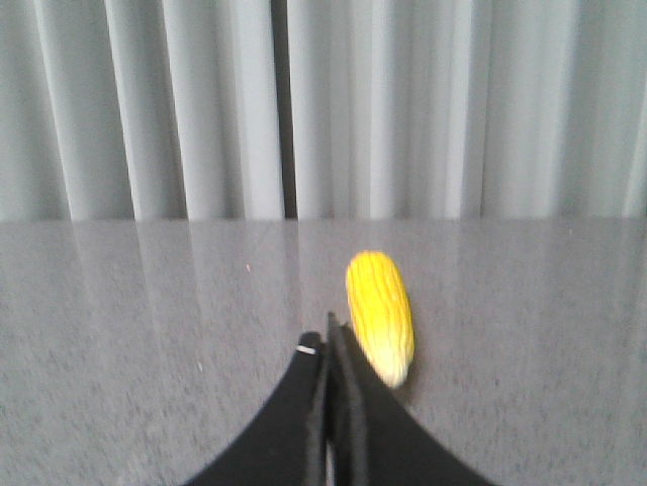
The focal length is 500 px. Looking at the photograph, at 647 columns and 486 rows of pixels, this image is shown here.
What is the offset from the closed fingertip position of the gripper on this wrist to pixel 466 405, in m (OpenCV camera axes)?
(0.094, 0.084, 0.216)

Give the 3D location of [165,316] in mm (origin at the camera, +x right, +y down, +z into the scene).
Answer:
(-145, 80, 468)

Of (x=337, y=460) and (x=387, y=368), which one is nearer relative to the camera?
(x=337, y=460)

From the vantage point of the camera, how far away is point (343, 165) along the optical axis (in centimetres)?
76.4

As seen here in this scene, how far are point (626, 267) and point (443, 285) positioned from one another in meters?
0.211

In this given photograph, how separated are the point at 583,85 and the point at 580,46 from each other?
0.054 m

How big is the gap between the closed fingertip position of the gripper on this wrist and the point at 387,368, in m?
0.228

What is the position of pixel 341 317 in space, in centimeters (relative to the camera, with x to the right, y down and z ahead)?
(1.9, 7.9, 45.7)

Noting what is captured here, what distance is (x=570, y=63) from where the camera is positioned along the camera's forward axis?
66.6 cm

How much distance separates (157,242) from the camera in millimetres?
689

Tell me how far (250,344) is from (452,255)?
0.295m

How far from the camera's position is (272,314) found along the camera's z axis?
0.467 meters

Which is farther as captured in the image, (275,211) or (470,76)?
(275,211)

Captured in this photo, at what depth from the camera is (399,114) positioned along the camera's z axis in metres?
0.711

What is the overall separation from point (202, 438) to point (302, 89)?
525 mm

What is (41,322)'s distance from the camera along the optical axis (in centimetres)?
46.3

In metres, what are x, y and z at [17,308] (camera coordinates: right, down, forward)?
(-0.299, 0.076, 0.496)

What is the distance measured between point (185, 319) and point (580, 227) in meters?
0.553

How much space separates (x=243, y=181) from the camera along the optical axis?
78.8 centimetres

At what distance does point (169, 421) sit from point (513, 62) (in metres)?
0.629

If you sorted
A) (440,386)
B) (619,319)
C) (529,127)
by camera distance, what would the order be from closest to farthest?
(440,386), (619,319), (529,127)

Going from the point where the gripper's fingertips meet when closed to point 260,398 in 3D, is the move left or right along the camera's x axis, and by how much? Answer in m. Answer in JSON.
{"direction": "left", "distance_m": 0.045}

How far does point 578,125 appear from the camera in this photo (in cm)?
70.9

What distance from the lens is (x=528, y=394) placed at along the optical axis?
0.343m

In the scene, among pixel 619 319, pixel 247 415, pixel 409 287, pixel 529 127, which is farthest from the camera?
pixel 529 127

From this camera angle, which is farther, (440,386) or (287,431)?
(440,386)

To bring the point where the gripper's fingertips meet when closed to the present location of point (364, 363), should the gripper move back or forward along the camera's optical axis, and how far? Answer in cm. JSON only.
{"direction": "back", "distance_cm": 2.1}
